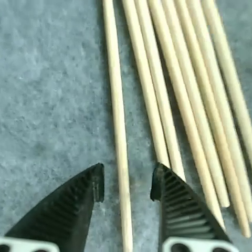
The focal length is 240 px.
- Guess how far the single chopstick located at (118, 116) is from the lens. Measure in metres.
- About 0.123 metres
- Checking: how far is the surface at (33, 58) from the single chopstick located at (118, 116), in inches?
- About 2.0 inches
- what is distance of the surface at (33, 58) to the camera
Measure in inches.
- About 4.6 inches
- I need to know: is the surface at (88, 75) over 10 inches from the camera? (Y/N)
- N
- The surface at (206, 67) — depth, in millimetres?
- About 121 millimetres
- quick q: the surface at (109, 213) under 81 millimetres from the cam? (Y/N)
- N
